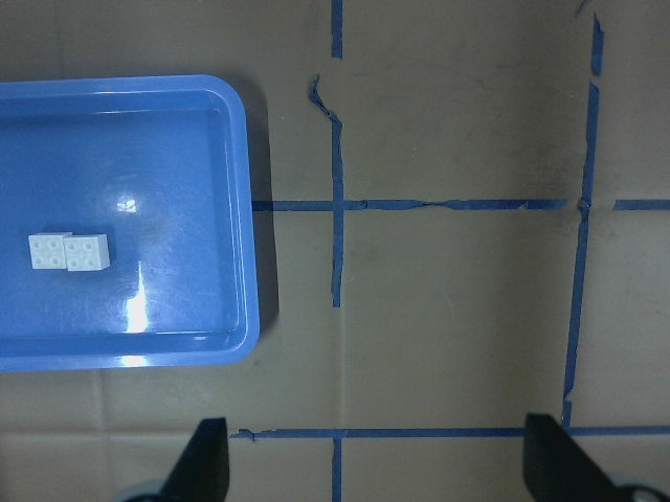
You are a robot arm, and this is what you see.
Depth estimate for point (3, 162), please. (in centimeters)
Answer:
45.8 cm
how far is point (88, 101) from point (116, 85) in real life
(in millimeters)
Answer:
38 mm
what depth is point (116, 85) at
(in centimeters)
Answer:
41.7 cm
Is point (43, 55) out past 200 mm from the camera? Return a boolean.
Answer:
true
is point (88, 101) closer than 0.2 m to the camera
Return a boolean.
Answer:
false
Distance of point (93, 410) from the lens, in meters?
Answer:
0.506 m
